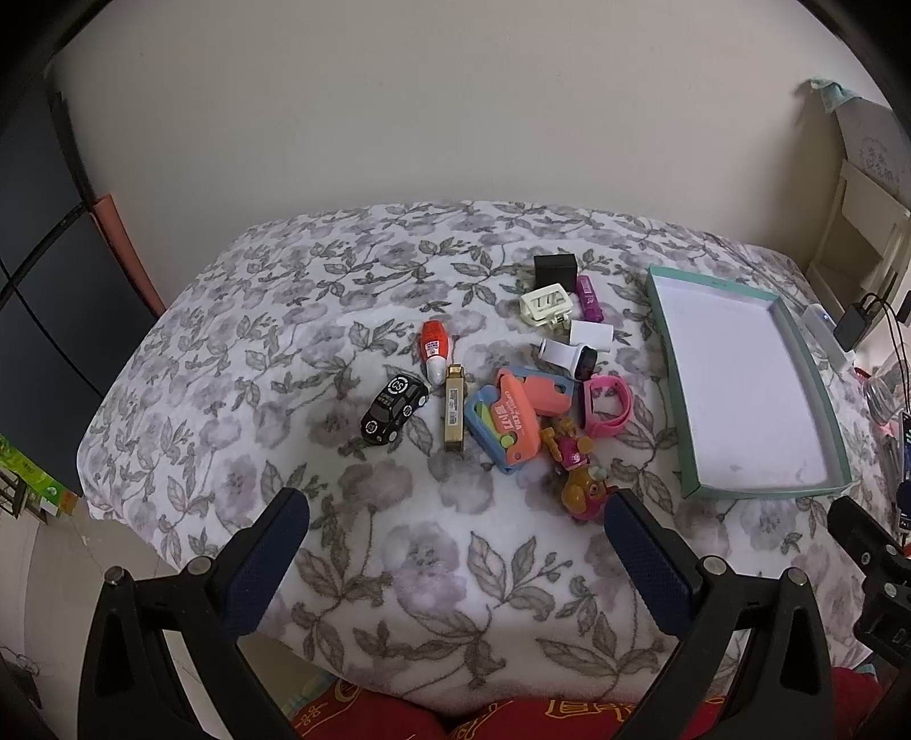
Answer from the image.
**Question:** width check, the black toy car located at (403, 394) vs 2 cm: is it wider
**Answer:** Yes.

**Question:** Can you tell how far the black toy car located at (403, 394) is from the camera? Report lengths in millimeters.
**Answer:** 306 mm.

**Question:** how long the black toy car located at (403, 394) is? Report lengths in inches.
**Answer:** 2.8 in.

